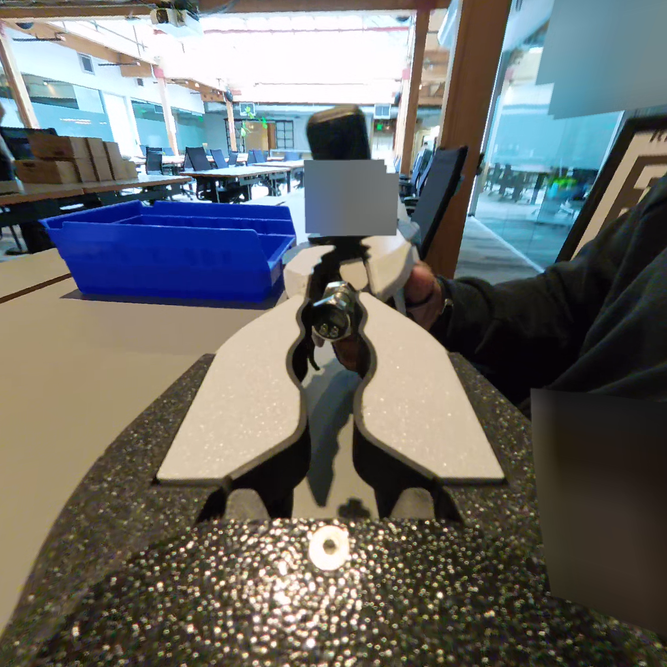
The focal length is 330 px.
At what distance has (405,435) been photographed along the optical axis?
73 millimetres

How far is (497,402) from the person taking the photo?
0.269ft

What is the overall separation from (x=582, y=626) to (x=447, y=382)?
50 millimetres

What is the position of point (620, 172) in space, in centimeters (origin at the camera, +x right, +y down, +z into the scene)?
(54.5, -30.6, 61.3)

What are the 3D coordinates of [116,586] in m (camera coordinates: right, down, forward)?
(-0.030, 0.035, 0.046)

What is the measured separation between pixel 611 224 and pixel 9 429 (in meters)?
0.570

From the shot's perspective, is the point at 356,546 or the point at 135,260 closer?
the point at 356,546

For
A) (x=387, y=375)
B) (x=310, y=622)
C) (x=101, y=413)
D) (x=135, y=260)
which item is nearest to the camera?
(x=310, y=622)

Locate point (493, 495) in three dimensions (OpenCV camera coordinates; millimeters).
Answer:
(30, 31, 62)

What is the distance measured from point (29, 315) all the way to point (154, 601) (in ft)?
1.660

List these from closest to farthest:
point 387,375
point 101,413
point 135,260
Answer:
1. point 387,375
2. point 101,413
3. point 135,260

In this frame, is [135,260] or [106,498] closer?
[106,498]

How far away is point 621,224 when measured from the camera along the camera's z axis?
0.323m

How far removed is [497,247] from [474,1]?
3213 mm

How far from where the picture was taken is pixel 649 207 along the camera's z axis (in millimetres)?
273

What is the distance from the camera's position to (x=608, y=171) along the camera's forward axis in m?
0.628

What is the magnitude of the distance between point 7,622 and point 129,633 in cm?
18.1

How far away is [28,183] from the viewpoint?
6.863 feet

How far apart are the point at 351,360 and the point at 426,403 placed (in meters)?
0.181

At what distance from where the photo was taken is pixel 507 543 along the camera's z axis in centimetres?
5.5

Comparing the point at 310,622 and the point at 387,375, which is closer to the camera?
the point at 310,622

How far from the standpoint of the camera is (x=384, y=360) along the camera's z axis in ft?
0.310

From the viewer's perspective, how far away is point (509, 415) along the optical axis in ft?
0.258
